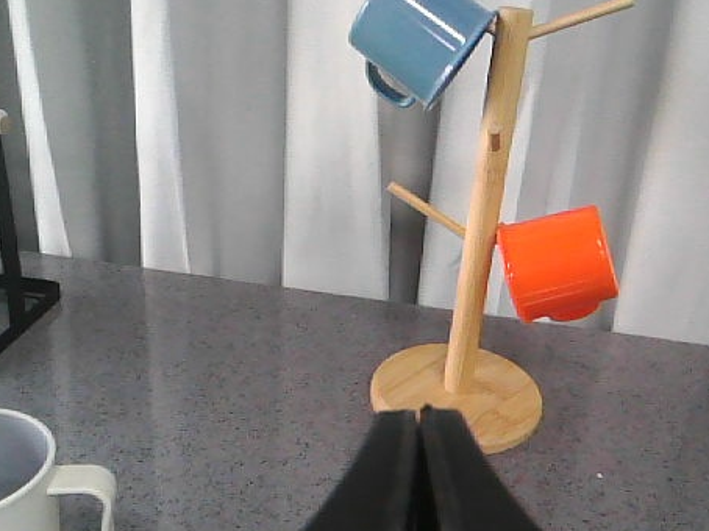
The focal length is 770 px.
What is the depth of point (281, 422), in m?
0.546
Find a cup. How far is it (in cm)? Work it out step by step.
Location: (417, 28)
Opposite edges: (364, 3), (458, 68)
Size in the image = √((458 - 364)² + (68 - 3)²) = 114 px
Physical size ≈ 6.9 cm
Depth = focal length × physical size / size in the image = 770 × 6.9 / 114 = 46.6 cm
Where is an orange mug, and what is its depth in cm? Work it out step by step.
Location: (556, 258)
Opposite edges: (546, 216), (571, 320)
Size in the image = √((571 - 546)² + (320 - 216)²) = 107 px
Physical size ≈ 7.2 cm
Depth = focal length × physical size / size in the image = 770 × 7.2 / 107 = 51.8 cm
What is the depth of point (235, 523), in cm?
45.7
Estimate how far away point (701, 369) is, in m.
0.667
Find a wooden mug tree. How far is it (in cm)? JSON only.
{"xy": [456, 375], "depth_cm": 57.3}
